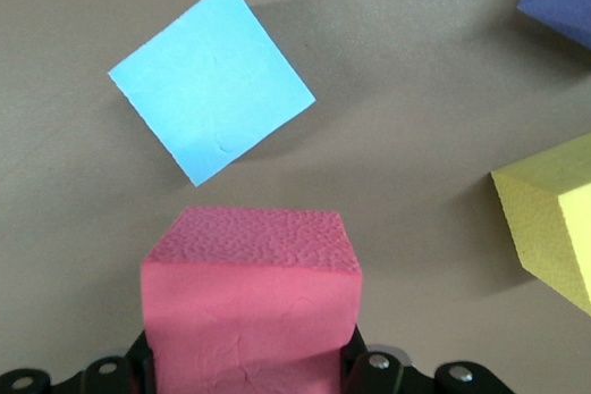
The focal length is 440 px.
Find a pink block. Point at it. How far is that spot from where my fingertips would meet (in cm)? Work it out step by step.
Where the fingertips would meet: pixel (254, 320), depth: about 16.4 cm
Pink block: pixel (251, 290), depth: about 11.6 cm
Forward = object depth - fingertip depth = 11.6 - 16.4 = -4.8 cm
Right of the fingertips: about 0.2 cm
Down from the fingertips: about -2.6 cm
Distance = sqrt(forward^2 + right^2 + down^2) = sqrt((-4.8)^2 + 0.2^2 + (-2.6)^2) = 5.5 cm
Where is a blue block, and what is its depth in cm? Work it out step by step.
Position in the image: (210, 84)
Edges: (151, 130), (271, 40)
Span in the image = sqrt((271 - 151)^2 + (130 - 40)^2) = 150 px
Real span: about 6.0 cm
Depth = focal length * real span / span in the image = 440 * 6.0 / 150 = 17.6 cm
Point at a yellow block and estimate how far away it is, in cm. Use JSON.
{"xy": [571, 198], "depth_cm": 18.0}
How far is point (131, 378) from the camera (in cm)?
10.9
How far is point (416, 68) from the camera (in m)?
0.230
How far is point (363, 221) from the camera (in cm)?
24.3
